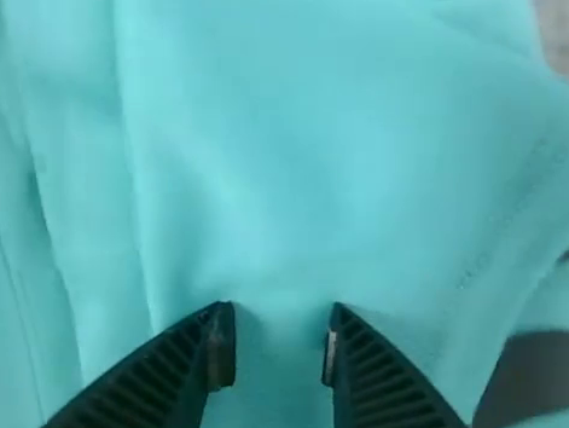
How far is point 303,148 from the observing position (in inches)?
5.46

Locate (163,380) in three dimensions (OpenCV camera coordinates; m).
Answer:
(-0.023, 0.031, 0.102)

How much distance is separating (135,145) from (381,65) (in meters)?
0.064

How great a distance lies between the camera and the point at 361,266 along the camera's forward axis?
138mm

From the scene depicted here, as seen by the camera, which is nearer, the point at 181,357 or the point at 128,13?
the point at 181,357

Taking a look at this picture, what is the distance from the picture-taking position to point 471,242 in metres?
0.140

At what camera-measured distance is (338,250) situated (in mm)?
138

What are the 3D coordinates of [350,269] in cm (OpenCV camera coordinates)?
(1.7, 1.4, 13.8)

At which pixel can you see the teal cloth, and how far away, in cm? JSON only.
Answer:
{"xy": [296, 122], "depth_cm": 13.9}

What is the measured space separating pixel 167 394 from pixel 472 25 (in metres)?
0.112

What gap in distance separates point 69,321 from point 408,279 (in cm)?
9.1

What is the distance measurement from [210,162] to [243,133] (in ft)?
0.036

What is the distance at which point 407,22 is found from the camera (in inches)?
5.43

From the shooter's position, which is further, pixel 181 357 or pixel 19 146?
pixel 19 146

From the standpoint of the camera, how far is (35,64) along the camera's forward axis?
0.139 metres

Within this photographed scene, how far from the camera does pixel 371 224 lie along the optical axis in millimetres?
139

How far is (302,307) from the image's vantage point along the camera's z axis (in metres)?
0.138
